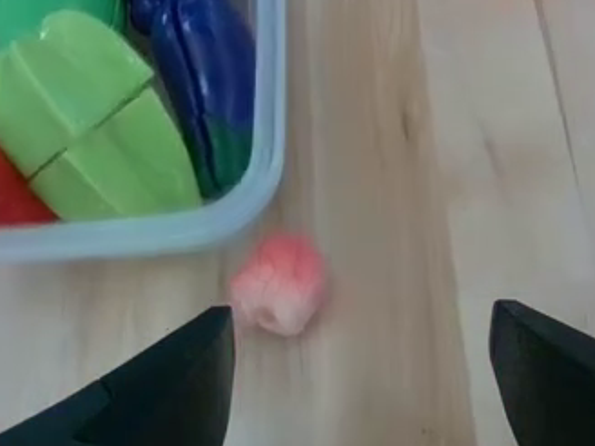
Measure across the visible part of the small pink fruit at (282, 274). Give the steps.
Actual span ≈ 3.0 cm
Edges: (265, 328), (295, 235)
Span in pixels = √((295 − 265)² + (328 − 235)²) = 98 px
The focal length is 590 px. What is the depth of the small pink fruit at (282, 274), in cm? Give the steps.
Depth = focal length × actual span / span in pixels = 590 × 3.0 / 98 = 18.1 cm
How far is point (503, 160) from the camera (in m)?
0.20
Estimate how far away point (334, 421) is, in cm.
17.5
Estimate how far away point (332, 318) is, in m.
0.19
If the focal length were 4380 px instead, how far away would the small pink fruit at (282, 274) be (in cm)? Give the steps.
Depth = focal length × actual span / span in pixels = 4380 × 3.0 / 98 = 134.1 cm
